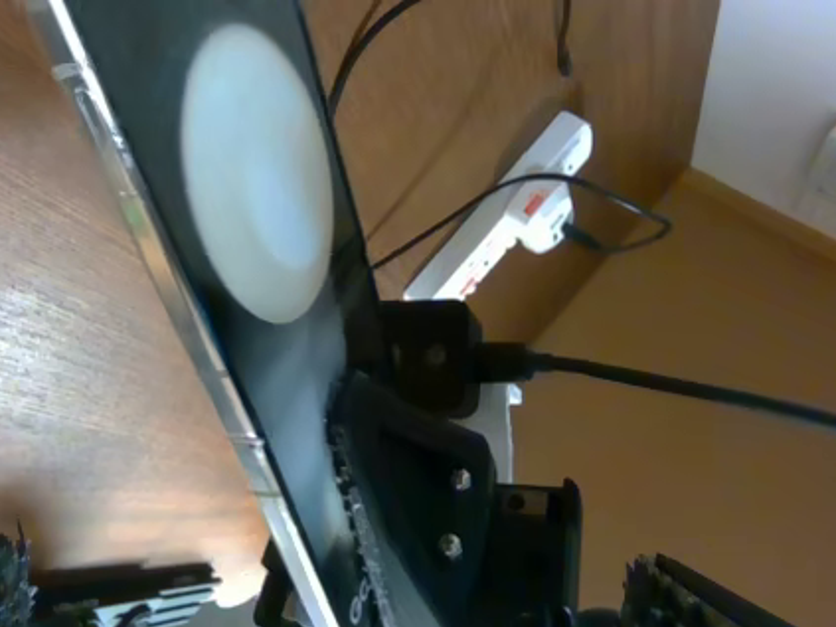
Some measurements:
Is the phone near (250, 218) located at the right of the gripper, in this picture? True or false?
false
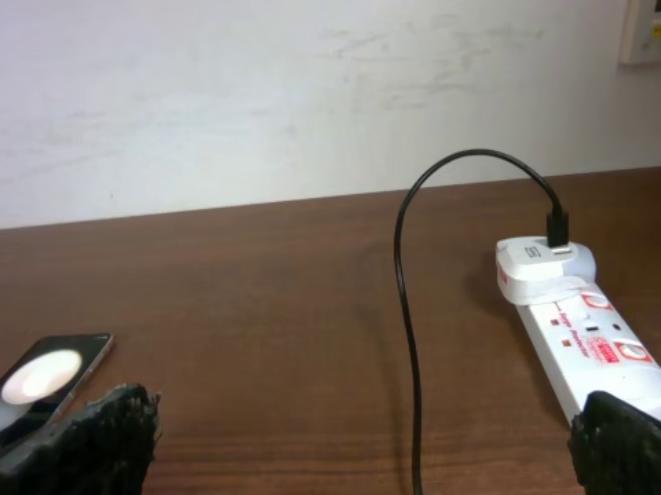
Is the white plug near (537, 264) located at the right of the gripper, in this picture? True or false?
true
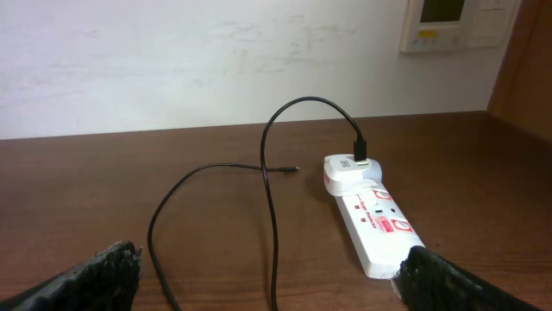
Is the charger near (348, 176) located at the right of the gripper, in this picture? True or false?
true
